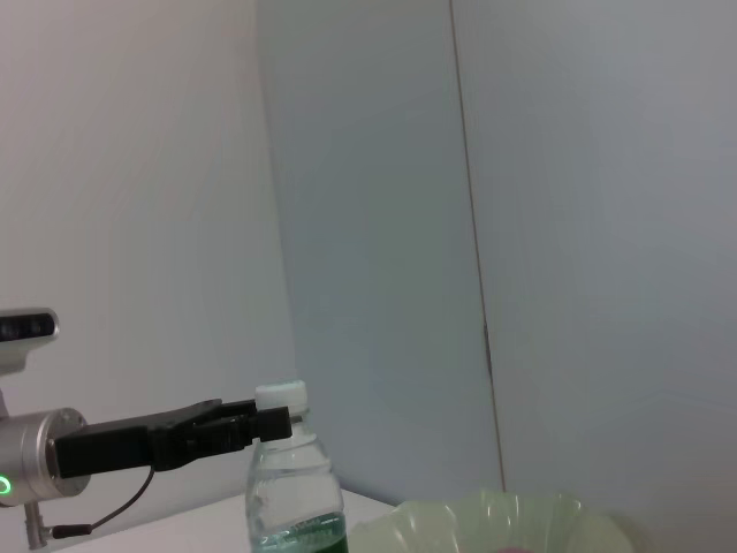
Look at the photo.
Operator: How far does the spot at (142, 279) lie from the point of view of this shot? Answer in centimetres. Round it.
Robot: 86 cm
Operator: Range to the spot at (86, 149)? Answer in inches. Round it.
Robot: 33 in
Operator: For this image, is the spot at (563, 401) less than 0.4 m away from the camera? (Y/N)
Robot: N
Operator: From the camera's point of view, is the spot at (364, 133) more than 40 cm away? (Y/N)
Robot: Y
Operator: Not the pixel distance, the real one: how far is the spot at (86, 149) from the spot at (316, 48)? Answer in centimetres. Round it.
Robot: 30 cm
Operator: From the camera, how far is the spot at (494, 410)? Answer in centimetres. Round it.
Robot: 67 cm
